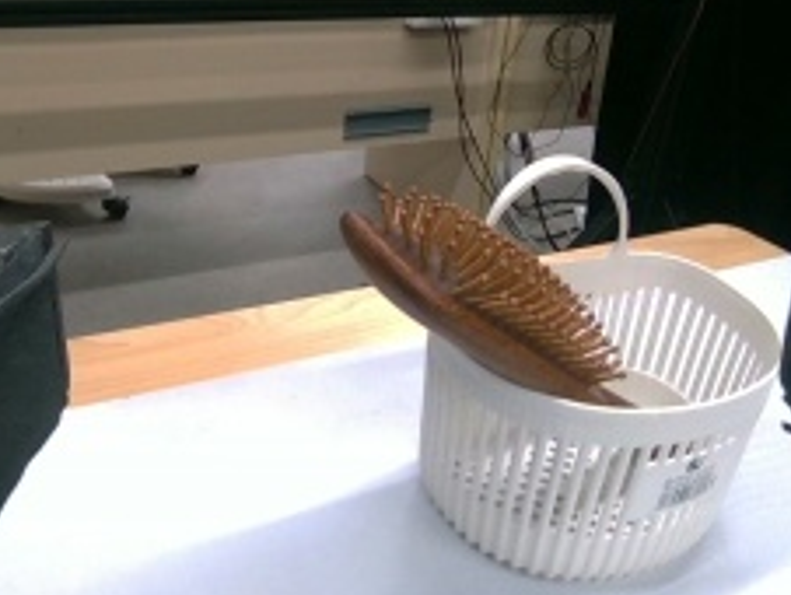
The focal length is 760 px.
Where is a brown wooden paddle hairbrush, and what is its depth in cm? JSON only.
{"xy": [460, 278], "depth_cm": 26.6}
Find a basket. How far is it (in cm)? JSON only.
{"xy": [579, 488], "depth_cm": 30.2}
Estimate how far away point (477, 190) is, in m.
1.804
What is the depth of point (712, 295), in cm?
37.8
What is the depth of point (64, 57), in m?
1.328
